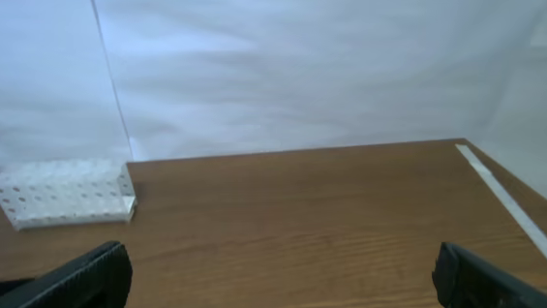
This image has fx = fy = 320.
1. Estimate the distance from the camera to the point at 229,165.
Measured from the camera, the point at 229,165 is 66.6cm away.
2. How far from the camera would you say the rack at 64,192 is?
The estimated depth of the rack at 64,192 from the camera is 48.4cm.
3. What is the distance between the camera and the point at 363,145?
The point at 363,145 appears at a camera distance of 73.6cm.
4. Tell me the distance from the camera to the point at 238,198.
The point at 238,198 lies at roughly 57.5cm from the camera.
5. Tell me how much more distant the point at 287,96 is than the point at 100,279.
From the camera, the point at 287,96 is more distant than the point at 100,279 by 56.3cm.
6. How far away from the viewer does the point at 45,75 sit?
The point at 45,75 has a depth from the camera of 56.9cm.
